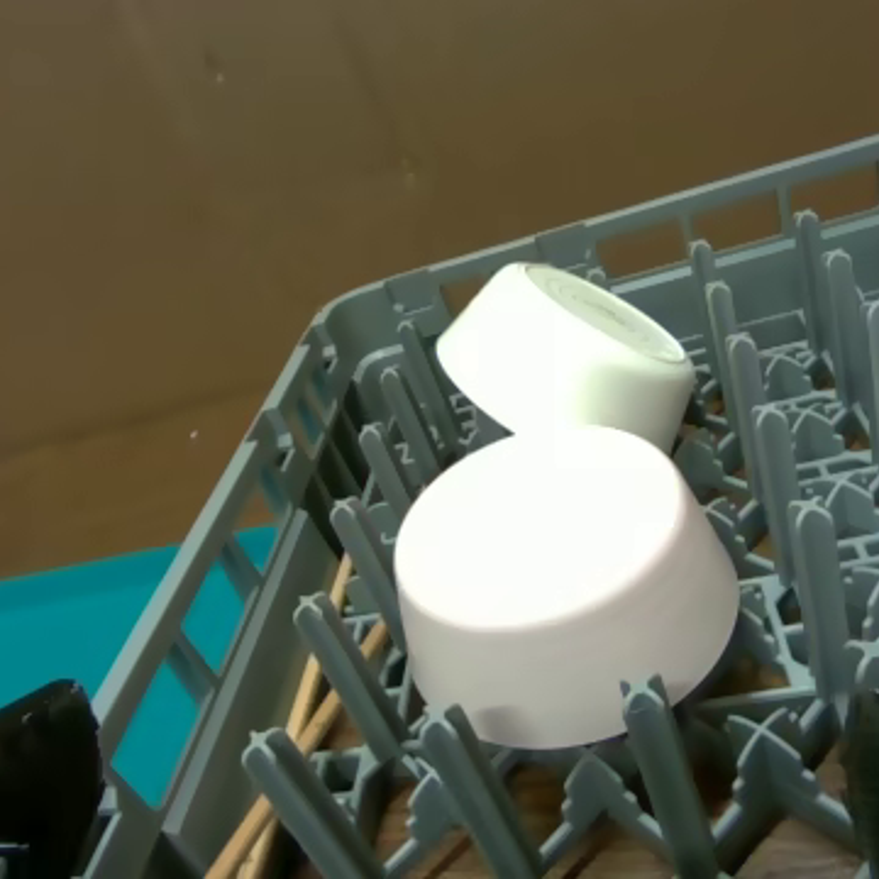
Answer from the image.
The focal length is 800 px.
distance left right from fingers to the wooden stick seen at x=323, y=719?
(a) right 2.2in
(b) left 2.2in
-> b
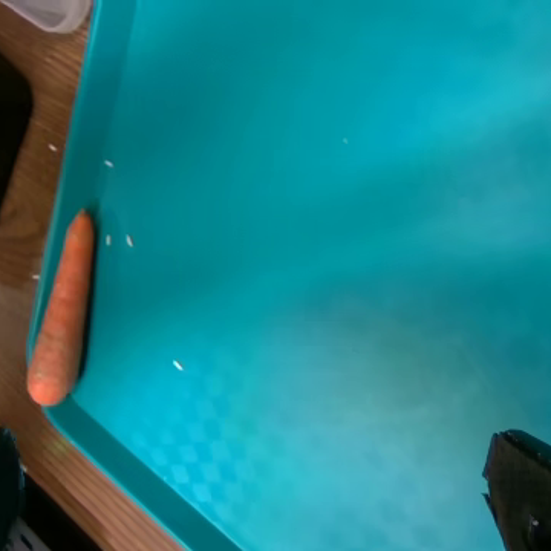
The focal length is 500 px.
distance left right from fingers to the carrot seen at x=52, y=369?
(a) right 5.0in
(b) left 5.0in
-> b
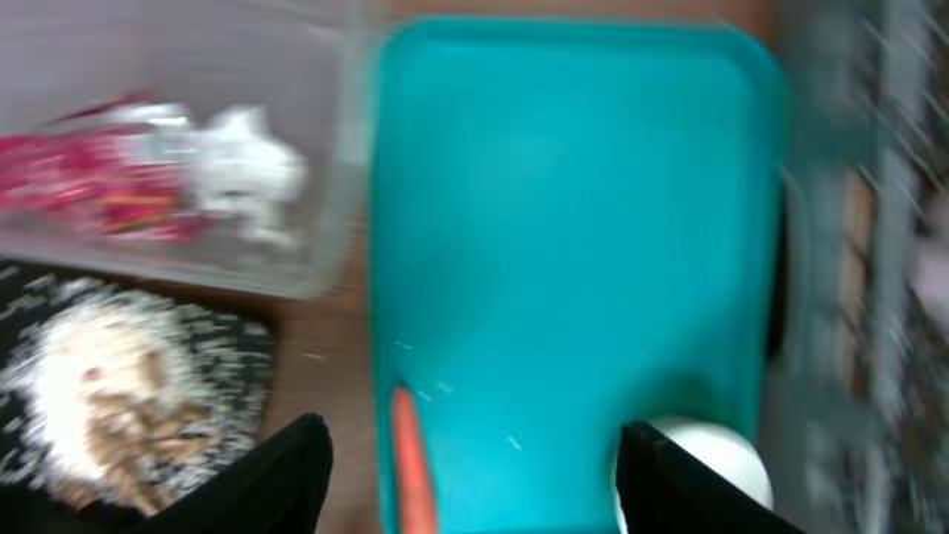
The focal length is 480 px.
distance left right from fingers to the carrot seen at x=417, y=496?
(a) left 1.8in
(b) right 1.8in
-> a
